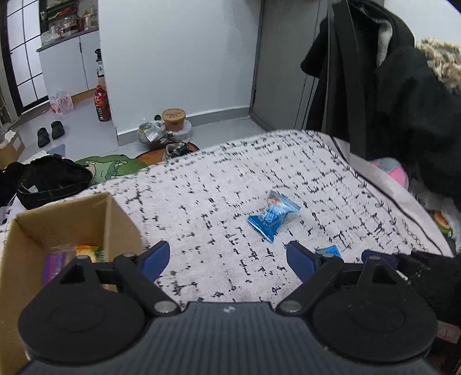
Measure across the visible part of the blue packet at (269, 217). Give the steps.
Real size ~ 5.9 cm
Edge pixels: (258, 231), (287, 198)
Size in pixels = sqrt((287 - 258)**2 + (231 - 198)**2) = 44 px
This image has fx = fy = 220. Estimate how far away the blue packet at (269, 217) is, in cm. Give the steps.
Distance from the camera = focal length * real size / size in pixels = 220 * 5.9 / 44 = 29.5 cm
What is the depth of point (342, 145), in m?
0.413
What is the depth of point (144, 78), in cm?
103.9
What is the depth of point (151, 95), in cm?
113.0
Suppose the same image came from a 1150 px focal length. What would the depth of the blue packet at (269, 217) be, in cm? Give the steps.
Distance from the camera = focal length * real size / size in pixels = 1150 * 5.9 / 44 = 154.2 cm
